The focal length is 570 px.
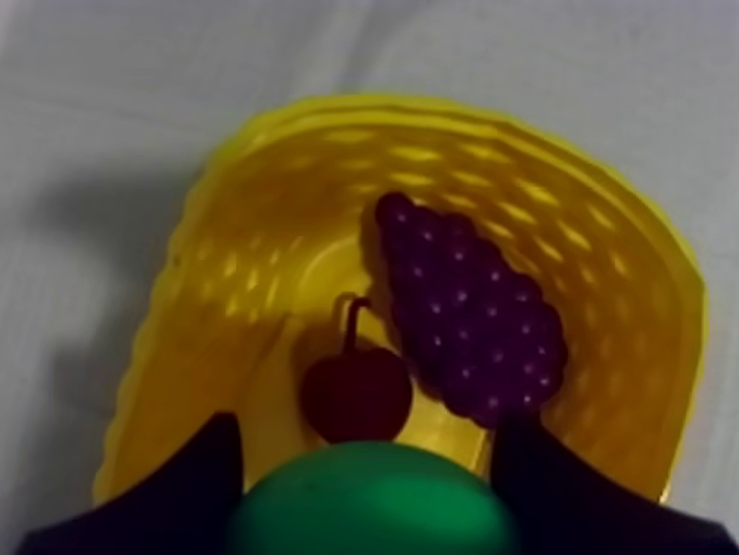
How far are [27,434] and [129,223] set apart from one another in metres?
0.146

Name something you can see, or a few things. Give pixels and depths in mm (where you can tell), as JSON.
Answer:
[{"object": "small red fruit", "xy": [356, 393], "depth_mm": 257}, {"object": "pear", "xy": [368, 501]}]

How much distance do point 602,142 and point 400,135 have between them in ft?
0.511

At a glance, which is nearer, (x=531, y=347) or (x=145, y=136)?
(x=531, y=347)

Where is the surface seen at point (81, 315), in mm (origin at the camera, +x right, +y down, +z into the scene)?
(-168, 22, 304)

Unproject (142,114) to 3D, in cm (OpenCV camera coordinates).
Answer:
(-13.9, -10.1, 32.1)

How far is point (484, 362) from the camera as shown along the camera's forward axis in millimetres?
257

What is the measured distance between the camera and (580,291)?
24.8 centimetres

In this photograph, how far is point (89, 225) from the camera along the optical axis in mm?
312

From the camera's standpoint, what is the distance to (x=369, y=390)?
0.848 ft

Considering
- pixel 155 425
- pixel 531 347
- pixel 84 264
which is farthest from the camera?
pixel 84 264

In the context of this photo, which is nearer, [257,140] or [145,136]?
[257,140]

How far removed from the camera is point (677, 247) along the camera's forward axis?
0.645ft

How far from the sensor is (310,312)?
0.281 metres

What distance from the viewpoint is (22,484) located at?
28.9 cm

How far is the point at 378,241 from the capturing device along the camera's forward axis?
0.908 ft

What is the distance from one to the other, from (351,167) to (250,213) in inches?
1.93
